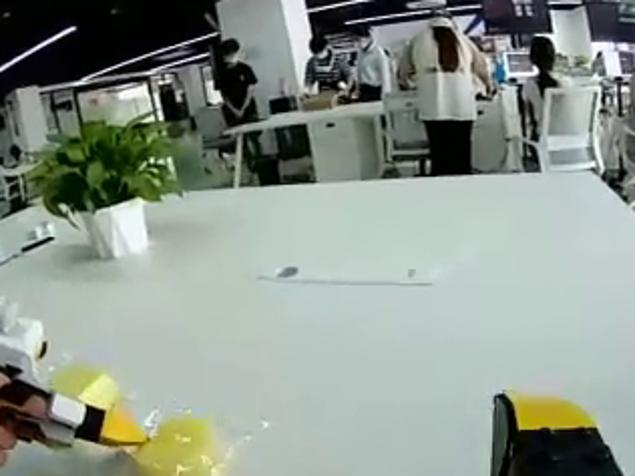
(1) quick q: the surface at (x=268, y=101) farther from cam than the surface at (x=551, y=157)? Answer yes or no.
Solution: yes
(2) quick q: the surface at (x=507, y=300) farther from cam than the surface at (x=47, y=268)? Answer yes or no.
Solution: no
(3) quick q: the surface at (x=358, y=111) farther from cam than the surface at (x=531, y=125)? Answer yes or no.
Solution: yes
